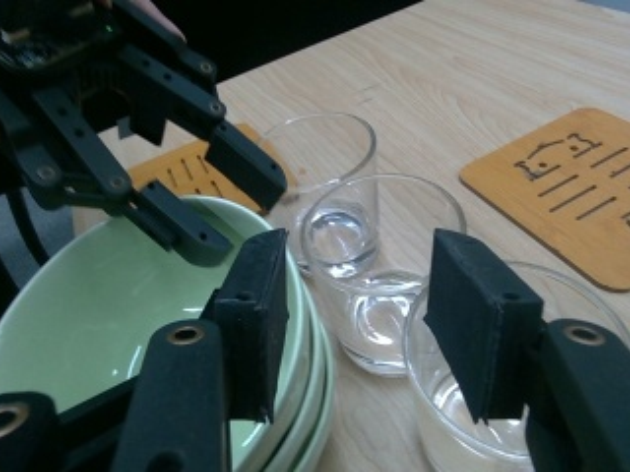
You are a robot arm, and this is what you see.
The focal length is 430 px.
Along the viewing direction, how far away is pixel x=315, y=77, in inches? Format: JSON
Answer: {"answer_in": 19.1}
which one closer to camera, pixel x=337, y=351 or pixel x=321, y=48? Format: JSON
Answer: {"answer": "pixel x=337, y=351"}
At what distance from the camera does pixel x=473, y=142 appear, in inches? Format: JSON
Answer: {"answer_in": 13.9}
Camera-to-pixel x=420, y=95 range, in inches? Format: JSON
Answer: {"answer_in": 16.5}
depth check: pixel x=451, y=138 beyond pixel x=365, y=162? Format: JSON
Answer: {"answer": true}
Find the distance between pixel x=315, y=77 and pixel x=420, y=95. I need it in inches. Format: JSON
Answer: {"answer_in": 5.1}
